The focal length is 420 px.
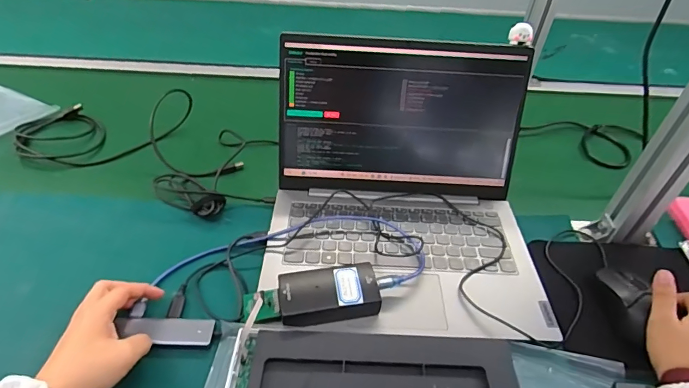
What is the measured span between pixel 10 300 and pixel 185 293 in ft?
0.629

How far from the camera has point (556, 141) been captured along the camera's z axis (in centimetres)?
79.3

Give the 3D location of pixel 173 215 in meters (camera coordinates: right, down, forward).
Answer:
(-0.226, 0.028, 0.552)

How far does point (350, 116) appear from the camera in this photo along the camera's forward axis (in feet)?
1.849

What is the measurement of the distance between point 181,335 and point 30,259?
0.232 meters

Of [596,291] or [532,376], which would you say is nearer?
[532,376]

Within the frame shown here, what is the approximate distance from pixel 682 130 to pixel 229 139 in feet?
2.007

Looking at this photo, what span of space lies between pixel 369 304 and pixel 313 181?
0.220 m

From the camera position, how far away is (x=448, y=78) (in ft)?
1.808

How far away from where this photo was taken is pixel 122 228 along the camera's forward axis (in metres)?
0.536

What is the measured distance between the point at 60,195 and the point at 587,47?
1219 millimetres

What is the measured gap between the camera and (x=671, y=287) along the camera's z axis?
1.424 ft

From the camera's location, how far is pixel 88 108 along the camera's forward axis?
743mm

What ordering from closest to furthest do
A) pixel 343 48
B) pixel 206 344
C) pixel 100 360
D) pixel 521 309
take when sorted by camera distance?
pixel 100 360, pixel 206 344, pixel 521 309, pixel 343 48

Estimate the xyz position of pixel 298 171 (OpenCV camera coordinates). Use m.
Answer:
(-0.065, -0.031, 0.589)

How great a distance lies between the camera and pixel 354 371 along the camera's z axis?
0.394 metres

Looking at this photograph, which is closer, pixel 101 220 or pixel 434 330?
pixel 434 330

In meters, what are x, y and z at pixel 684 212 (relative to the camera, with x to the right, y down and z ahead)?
(0.482, 0.026, 0.594)

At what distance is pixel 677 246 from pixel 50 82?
3.551 ft

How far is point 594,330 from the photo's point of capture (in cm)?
47.5

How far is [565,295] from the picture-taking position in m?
0.494

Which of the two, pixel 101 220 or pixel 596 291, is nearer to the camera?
pixel 596 291

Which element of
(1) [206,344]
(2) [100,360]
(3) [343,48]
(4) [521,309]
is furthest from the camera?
(3) [343,48]
